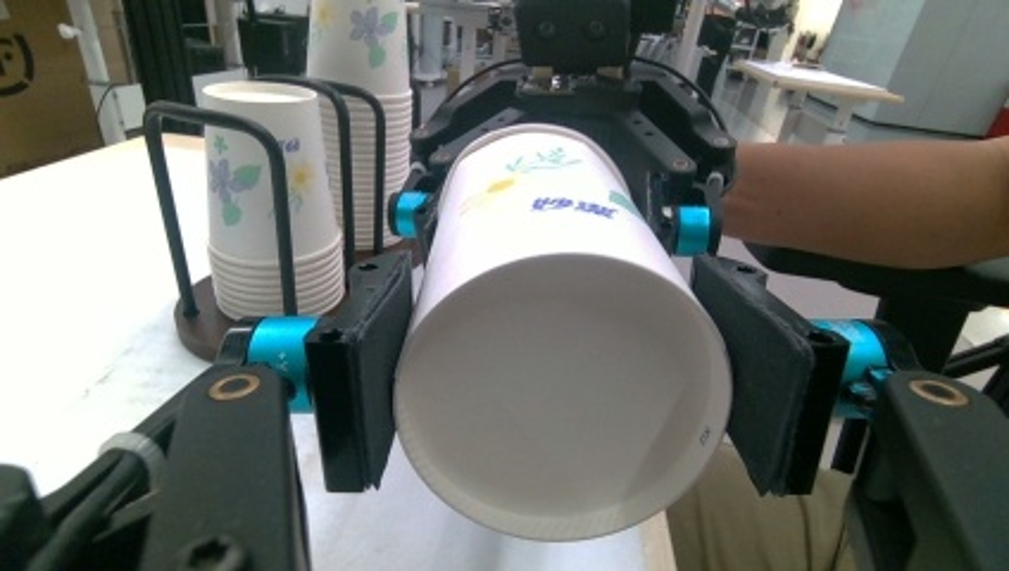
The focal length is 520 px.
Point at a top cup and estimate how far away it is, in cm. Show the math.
Pixel: (358, 53)
Edges: (308, 47), (408, 47)
Size in pixels = 408 - 308 = 100 px
Actual size: about 6.1 cm
Distance = focal length * actual size / size in pixels = 520 * 6.1 / 100 = 31.7 cm
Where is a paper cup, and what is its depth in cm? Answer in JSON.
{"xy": [565, 388], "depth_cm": 8.0}
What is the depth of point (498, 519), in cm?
8.7
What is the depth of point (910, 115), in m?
3.74
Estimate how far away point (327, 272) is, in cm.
29.1
